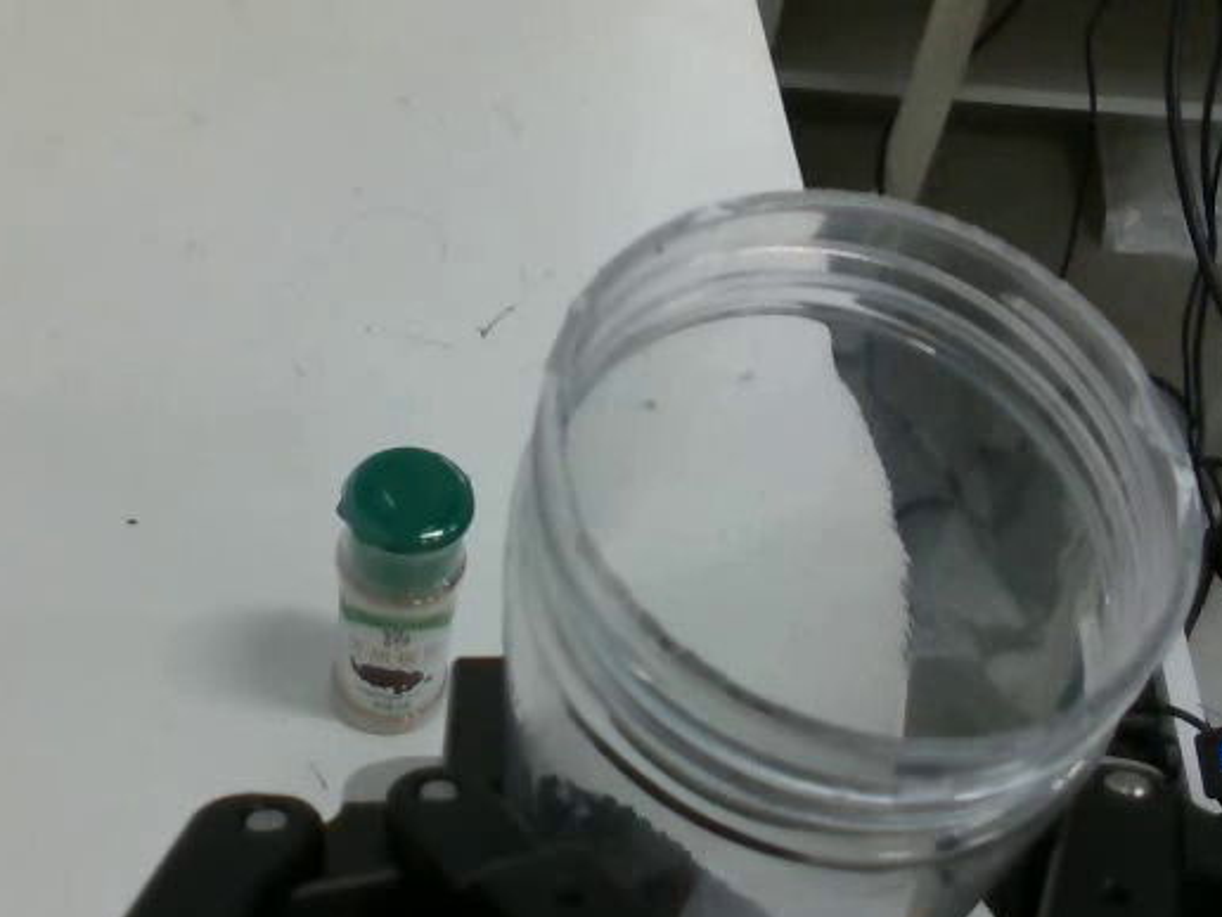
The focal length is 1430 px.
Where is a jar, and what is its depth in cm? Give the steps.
Location: (403, 505)
Edges: (340, 587), (456, 593)
Size in the image = sqrt((456 - 340)**2 + (593 - 587)**2) = 116 px
Physical size ~ 3.4 cm
Distance from the camera = focal length * physical size / size in the image = 1430 * 3.4 / 116 = 41.9 cm
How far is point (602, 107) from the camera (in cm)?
66.8
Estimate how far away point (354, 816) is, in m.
0.15
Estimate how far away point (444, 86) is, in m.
0.67
